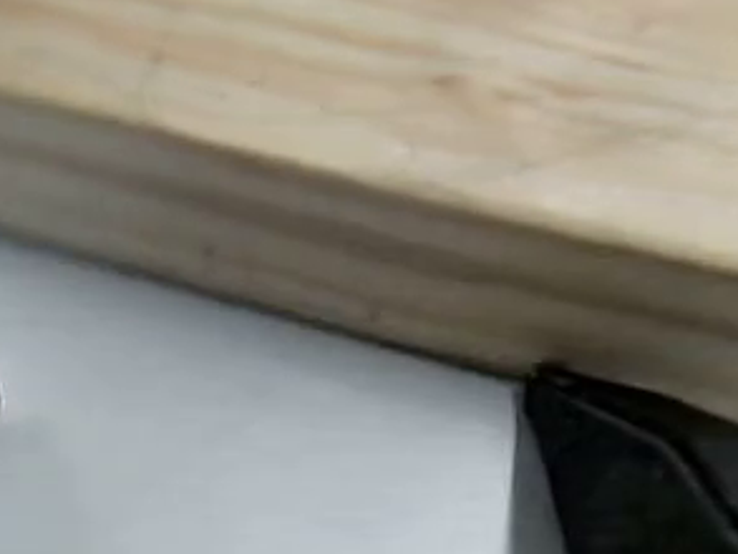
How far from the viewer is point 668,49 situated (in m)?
0.102

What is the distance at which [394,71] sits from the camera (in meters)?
0.097

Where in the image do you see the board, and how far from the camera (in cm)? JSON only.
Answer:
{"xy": [421, 112], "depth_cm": 9.3}

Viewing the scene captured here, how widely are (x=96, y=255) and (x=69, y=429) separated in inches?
1.10

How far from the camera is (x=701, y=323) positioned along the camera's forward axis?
0.089 metres

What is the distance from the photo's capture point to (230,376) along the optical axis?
101 millimetres

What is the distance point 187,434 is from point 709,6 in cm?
8.6

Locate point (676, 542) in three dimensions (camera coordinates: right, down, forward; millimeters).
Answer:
(25, 22, 67)

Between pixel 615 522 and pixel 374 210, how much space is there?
0.041m

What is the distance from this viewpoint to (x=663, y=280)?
0.284ft

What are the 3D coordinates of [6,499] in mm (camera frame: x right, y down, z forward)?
(-45, 28, 87)

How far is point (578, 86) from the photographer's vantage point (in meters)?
0.097

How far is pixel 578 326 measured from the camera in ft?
0.309

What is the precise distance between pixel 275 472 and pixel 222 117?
0.044 m

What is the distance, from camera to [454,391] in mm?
104
